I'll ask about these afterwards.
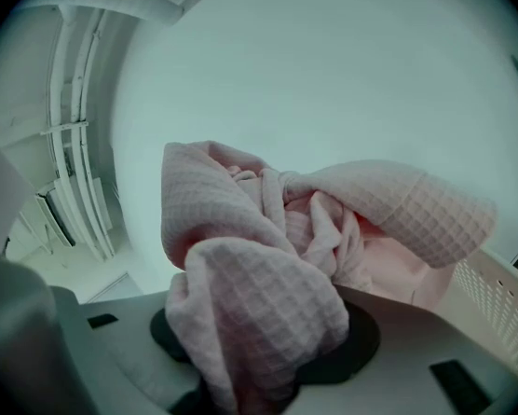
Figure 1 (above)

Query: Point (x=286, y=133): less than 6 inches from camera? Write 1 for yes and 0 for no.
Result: 0
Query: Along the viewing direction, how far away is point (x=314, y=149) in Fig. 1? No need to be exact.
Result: The camera is 13 inches from point (x=314, y=149) in Fig. 1.
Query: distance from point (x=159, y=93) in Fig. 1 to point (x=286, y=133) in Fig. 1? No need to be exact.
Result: Roughly 25 inches.
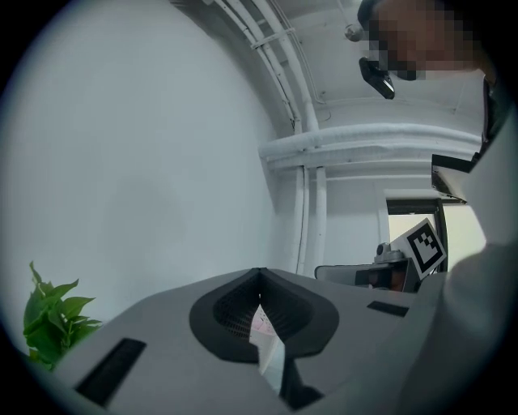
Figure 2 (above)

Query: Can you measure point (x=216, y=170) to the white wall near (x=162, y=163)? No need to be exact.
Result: Approximately 12 inches.
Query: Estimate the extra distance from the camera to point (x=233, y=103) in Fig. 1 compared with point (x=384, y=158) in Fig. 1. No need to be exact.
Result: 4 inches behind.
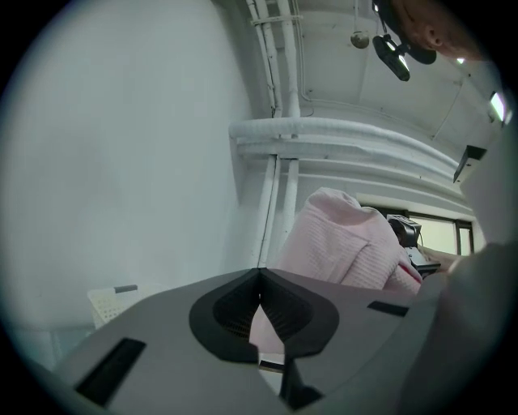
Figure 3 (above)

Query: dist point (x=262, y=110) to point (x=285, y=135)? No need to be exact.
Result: It's about 37 inches.
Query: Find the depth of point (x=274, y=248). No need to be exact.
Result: I'd say 34 inches.
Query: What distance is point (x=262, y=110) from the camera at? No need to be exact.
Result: About 60 inches.
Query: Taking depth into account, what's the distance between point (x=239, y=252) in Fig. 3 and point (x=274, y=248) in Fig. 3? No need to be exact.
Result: About 15 inches apart.
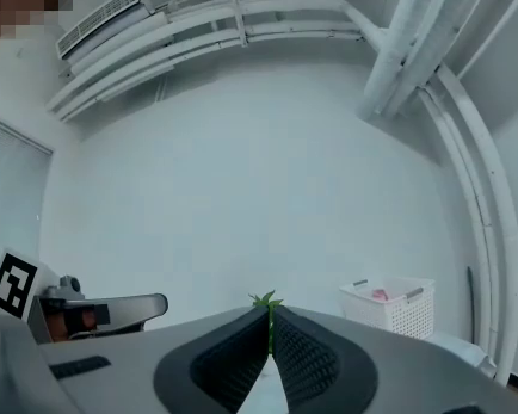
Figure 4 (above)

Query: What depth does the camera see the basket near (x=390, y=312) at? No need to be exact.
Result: 17 inches or so.
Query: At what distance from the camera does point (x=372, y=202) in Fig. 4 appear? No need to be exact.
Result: The camera is 38 inches from point (x=372, y=202) in Fig. 4.
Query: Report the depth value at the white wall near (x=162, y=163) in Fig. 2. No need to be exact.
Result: 17 inches or so.
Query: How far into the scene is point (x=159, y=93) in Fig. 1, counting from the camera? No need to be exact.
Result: Looks like 18 inches.
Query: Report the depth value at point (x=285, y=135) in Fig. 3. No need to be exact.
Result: 40 inches, roughly.
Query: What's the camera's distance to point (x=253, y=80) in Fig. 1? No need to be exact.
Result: 12 inches from the camera.
